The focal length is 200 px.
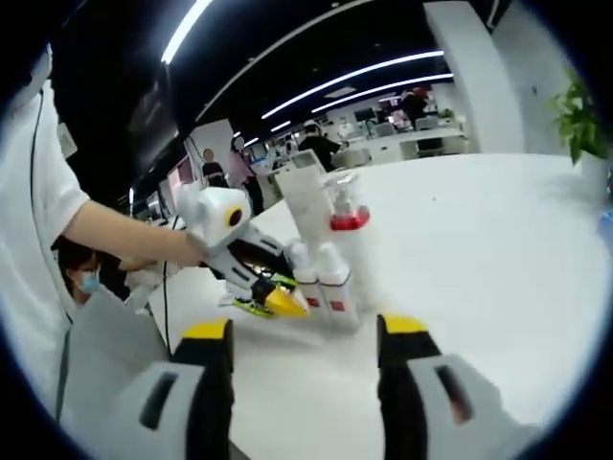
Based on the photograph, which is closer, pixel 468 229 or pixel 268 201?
pixel 468 229

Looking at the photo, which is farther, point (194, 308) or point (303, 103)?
point (303, 103)

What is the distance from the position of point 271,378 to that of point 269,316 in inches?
4.30

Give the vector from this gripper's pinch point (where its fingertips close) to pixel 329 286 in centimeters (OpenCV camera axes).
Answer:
(1.2, 0.0, 6.0)

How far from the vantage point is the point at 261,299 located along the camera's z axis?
0.211 meters

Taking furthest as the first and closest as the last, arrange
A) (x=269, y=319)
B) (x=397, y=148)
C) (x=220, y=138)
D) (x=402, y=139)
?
(x=220, y=138) > (x=402, y=139) > (x=397, y=148) > (x=269, y=319)

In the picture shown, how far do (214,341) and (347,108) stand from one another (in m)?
5.344

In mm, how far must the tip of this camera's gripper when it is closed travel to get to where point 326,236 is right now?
105

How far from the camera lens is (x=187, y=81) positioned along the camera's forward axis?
217.7cm

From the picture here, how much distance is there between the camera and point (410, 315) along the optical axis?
0.200 meters

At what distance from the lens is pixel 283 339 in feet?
0.773

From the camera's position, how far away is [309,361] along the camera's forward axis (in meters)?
0.193

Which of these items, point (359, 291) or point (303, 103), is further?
point (303, 103)

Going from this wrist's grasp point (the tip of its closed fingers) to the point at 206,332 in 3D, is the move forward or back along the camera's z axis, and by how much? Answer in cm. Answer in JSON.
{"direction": "back", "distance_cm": 4.4}

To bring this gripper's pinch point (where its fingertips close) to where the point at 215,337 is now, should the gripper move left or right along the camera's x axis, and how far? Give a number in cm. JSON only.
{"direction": "left", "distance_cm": 5.4}

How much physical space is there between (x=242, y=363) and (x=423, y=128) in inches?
148.69

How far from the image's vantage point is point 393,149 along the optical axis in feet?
6.654

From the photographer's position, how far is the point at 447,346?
0.139 metres

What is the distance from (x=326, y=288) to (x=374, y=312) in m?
0.089

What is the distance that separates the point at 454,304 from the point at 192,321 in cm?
43.8

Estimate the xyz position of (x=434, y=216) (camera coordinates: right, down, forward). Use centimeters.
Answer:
(27.9, -2.8, 36.7)

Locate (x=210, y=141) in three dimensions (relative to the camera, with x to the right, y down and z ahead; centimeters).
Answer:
(-228.9, -212.3, 414.6)

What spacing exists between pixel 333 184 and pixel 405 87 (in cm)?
557.3

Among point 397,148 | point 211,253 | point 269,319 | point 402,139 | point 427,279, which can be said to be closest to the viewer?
point 211,253

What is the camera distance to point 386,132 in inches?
140.18

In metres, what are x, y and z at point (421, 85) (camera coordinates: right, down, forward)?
(2.994, -3.665, 3.485)

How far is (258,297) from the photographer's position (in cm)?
21.1
